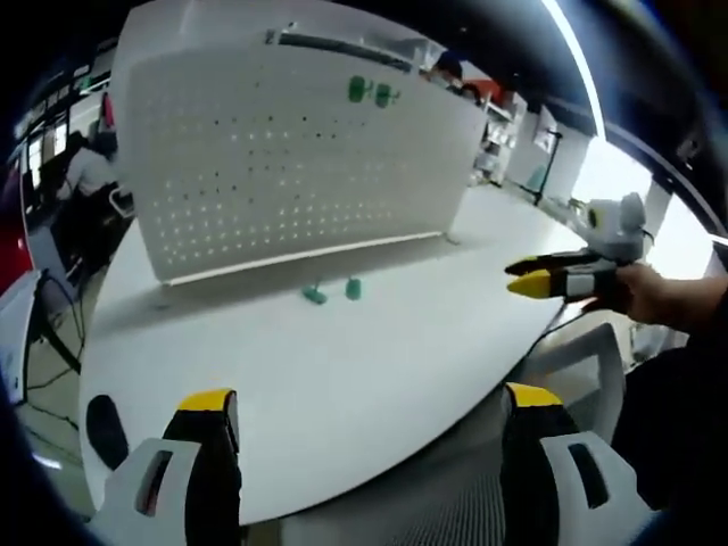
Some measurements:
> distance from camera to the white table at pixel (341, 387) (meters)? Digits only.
0.272
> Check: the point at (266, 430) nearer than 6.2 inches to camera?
No.
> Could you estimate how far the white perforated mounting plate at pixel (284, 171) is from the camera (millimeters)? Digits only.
332
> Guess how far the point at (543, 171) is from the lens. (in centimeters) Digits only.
159.3
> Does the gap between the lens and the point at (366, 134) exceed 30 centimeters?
Yes.
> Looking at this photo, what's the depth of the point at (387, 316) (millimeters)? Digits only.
380
